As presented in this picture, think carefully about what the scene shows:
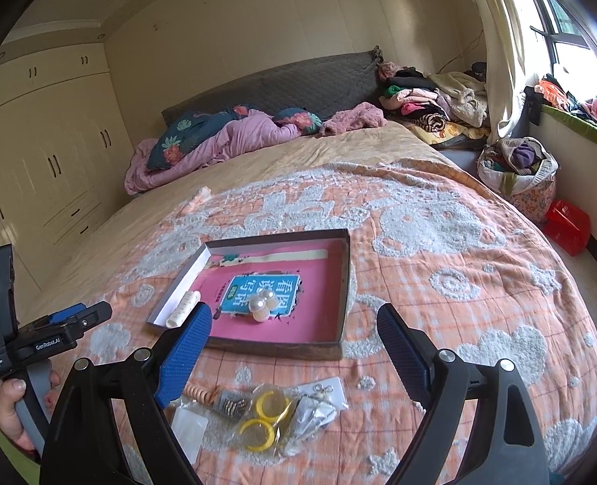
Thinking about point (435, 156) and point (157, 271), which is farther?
point (435, 156)

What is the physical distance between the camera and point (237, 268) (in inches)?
17.22

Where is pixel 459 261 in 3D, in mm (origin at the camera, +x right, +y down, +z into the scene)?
(257, 30, 316)

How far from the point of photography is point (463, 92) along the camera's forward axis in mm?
1039

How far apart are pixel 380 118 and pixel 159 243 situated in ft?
4.388

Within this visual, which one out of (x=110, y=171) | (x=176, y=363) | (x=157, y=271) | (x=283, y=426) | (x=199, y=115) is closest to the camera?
(x=176, y=363)

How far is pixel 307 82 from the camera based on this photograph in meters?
1.663

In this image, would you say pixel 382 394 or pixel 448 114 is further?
pixel 448 114

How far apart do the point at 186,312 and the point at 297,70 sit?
2049mm

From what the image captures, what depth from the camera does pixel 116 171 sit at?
2064mm

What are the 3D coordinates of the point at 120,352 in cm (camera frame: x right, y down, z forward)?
(-31.6, 19.7, 30.2)

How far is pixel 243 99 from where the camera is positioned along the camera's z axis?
178.2cm

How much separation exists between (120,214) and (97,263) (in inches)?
25.82

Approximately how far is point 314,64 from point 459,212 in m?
1.893

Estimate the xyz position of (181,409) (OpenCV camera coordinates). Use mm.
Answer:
(-144, 207, 214)

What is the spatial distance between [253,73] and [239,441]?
2441 millimetres

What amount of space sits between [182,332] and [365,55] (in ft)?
7.387

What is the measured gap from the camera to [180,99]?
1.955 meters

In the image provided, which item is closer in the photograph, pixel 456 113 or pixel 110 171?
pixel 456 113

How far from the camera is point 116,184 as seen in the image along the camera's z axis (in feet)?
6.763

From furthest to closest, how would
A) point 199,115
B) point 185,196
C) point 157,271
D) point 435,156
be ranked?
1. point 199,115
2. point 185,196
3. point 435,156
4. point 157,271

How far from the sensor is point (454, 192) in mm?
473

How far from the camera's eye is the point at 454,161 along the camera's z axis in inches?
49.07
